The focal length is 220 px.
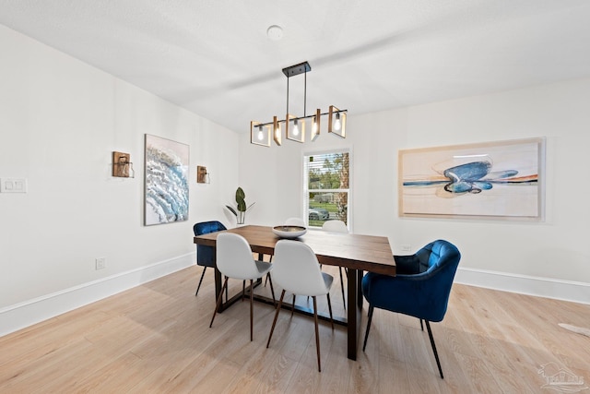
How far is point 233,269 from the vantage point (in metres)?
1.81

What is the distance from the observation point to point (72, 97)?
216 cm

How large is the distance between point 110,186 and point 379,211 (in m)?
3.57

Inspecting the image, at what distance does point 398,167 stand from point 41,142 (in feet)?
13.3

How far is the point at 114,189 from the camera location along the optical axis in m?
2.54

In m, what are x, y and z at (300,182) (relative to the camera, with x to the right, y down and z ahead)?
(0.09, -0.27, 4.02)

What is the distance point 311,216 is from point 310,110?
6.01 feet

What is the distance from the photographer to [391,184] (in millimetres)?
3293

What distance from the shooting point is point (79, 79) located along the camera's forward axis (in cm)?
220

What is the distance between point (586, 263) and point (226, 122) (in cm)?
517

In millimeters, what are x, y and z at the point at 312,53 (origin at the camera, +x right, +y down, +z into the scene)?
(165, -1322, 1988)

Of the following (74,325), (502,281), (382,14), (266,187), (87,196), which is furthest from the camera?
(266,187)

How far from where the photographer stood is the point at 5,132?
5.85ft

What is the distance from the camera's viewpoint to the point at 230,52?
1991 mm

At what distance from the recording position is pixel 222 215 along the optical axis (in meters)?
4.20

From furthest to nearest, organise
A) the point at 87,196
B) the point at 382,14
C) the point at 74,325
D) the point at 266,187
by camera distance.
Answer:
the point at 266,187 > the point at 87,196 > the point at 74,325 > the point at 382,14

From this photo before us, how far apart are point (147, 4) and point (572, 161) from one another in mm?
4361

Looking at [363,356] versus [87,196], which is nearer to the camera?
[363,356]

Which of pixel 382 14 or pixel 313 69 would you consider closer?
pixel 382 14

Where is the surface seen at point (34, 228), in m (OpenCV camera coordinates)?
(-2.34, 0.28, 1.94)

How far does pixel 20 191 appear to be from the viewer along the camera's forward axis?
1.86m

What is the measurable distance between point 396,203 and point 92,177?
151 inches

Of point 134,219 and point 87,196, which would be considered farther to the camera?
point 134,219
